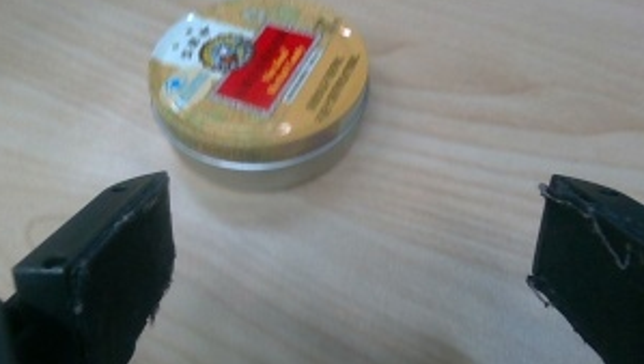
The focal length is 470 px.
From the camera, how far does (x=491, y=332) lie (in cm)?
12.4

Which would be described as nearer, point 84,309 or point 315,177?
point 84,309

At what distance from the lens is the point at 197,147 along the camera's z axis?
136mm

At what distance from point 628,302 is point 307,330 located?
2.90 inches

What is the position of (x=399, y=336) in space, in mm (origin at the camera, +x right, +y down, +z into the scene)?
(20, 40, 122)

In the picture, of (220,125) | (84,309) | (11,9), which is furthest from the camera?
(11,9)

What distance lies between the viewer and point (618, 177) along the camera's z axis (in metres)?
0.153

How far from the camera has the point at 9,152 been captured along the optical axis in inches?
6.10

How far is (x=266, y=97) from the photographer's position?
0.456 feet

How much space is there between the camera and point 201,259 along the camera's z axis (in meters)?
0.134

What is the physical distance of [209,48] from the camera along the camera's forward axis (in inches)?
5.96

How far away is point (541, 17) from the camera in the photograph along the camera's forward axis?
0.200 meters

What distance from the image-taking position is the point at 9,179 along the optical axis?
0.486 feet

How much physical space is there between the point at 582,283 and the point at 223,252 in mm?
91

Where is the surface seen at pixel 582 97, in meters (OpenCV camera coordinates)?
(0.095, -0.031, 0.174)

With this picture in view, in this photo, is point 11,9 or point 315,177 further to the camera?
point 11,9

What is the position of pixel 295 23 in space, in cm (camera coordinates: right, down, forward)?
(-0.9, -5.4, 15.9)

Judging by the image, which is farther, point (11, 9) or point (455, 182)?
point (11, 9)

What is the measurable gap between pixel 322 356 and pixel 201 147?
0.067 metres

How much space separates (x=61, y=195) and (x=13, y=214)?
0.57 inches

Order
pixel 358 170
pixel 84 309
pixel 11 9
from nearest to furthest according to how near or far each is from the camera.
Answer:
pixel 84 309 → pixel 358 170 → pixel 11 9

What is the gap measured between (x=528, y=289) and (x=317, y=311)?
0.192 feet

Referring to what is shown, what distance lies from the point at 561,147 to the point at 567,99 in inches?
0.94
